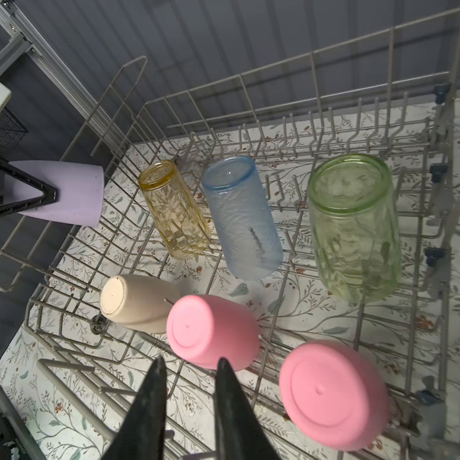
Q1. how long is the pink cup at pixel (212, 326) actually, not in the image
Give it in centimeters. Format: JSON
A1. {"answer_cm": 10.6}

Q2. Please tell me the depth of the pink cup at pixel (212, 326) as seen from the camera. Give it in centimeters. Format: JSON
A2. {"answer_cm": 24.6}

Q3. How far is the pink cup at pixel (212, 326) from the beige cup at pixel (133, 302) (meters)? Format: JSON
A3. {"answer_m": 0.124}

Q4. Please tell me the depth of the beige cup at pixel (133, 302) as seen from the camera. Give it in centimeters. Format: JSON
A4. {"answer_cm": 32.7}

